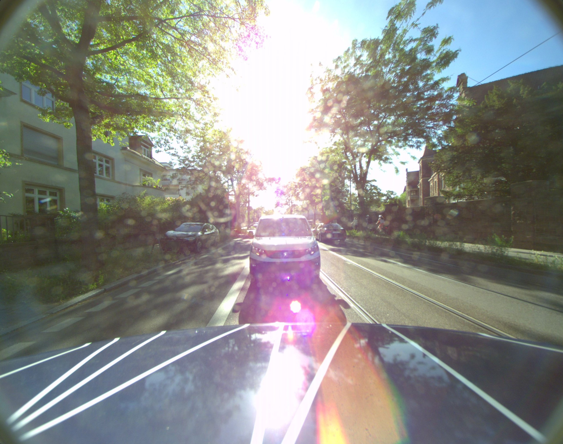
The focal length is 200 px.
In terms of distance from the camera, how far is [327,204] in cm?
4281

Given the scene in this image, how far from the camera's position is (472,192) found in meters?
16.3

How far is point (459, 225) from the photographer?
11018 millimetres

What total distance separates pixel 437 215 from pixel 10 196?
23689mm

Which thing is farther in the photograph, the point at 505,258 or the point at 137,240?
the point at 137,240

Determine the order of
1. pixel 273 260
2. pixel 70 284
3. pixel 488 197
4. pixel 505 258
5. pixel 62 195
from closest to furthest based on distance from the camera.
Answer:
1. pixel 273 260
2. pixel 70 284
3. pixel 505 258
4. pixel 62 195
5. pixel 488 197

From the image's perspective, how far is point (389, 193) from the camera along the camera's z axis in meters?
74.1

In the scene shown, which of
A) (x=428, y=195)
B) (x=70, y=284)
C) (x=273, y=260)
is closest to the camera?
(x=273, y=260)

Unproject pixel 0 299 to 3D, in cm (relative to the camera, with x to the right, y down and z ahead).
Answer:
(-574, 152, 402)

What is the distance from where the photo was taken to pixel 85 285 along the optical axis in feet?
15.8

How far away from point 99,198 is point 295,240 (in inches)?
704

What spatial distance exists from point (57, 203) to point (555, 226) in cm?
2467

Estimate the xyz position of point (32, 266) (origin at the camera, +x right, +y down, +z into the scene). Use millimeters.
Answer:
(-8514, 1459, 6742)

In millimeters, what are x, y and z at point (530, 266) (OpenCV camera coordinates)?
(7280, 1241, 5807)

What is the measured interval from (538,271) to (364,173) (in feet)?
33.6

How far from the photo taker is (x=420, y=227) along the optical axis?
1393 centimetres

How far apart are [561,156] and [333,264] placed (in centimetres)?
1564

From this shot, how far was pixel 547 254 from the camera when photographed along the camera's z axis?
7428mm

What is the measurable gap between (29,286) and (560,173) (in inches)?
859

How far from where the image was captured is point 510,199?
340 inches

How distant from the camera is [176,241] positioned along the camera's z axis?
9597 millimetres

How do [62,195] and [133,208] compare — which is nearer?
[133,208]

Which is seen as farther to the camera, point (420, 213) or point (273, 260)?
point (420, 213)
